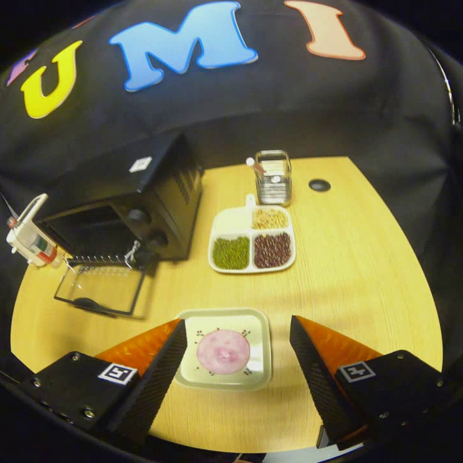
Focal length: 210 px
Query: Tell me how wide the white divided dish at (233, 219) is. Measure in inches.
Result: approximately 6.2in
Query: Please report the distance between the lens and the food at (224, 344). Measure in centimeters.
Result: approximately 26.0cm
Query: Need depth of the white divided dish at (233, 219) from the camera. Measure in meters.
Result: approximately 0.417m
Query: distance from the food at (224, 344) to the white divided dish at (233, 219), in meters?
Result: approximately 0.268m
